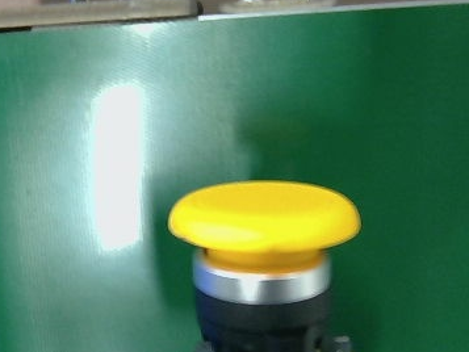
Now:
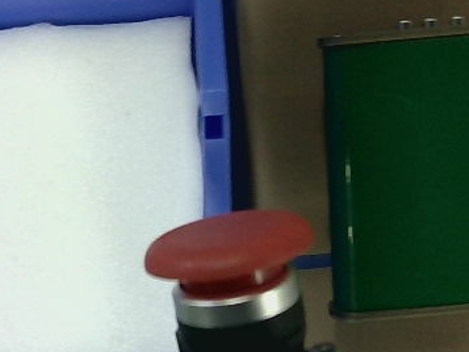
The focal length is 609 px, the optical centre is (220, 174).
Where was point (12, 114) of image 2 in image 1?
out of view
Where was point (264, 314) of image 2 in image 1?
moved
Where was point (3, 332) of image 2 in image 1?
out of view
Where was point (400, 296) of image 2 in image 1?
out of view
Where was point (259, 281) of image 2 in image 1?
moved
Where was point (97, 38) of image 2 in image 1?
out of view
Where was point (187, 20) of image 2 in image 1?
out of view
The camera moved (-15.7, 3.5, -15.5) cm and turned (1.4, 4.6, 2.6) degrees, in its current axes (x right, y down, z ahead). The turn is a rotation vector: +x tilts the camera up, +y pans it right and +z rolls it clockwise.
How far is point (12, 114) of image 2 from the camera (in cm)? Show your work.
In image 1: out of view, so can't triangulate
Depth by eye ≈ 36.7 cm
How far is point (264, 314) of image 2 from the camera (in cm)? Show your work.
In image 1: it moved, so can't triangulate
Depth by eye ≈ 14.1 cm
